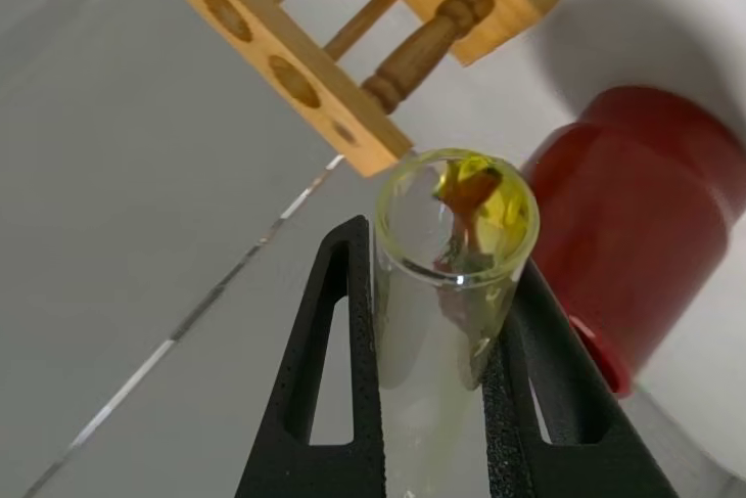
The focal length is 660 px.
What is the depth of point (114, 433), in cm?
41.0
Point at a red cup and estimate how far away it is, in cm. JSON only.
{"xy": [643, 176], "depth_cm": 21.8}
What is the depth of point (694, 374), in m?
0.421
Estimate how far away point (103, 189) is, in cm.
40.1
